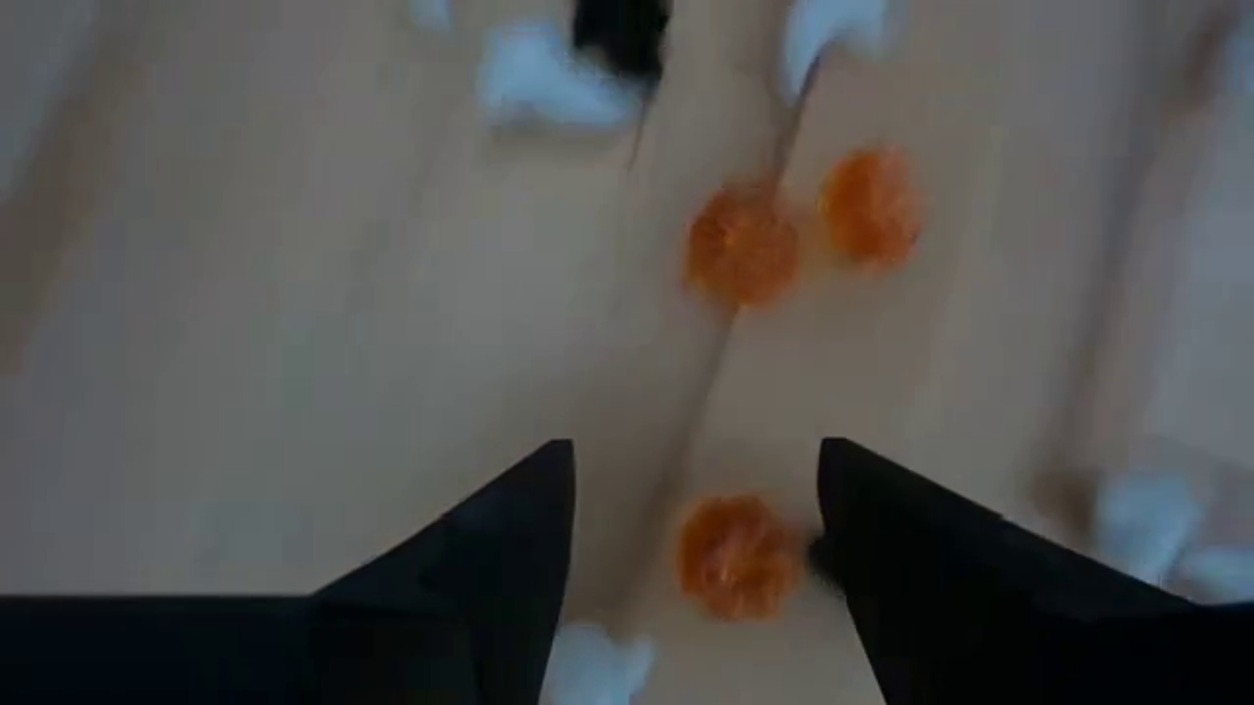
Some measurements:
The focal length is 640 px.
Q1. 0.4 inches: is the orange pumpkin at 737,566 wider than that?
A1. yes

